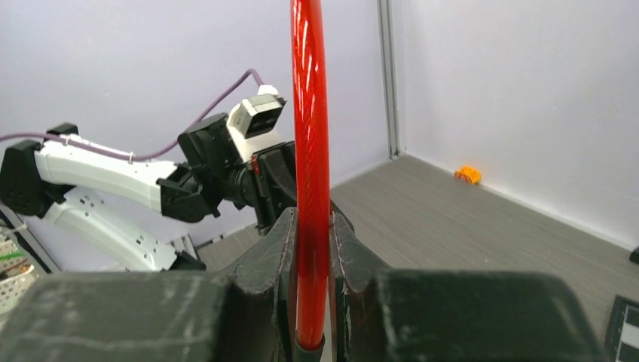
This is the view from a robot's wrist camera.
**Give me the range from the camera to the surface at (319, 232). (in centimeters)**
About 12.2 centimeters.

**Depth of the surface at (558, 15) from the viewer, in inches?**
About 23.3 inches.

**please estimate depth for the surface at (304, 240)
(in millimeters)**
About 123 millimeters.

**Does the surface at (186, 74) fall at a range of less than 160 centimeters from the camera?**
Yep.

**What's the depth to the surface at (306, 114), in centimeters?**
About 11.4 centimeters.

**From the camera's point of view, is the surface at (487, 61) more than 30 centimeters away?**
Yep.

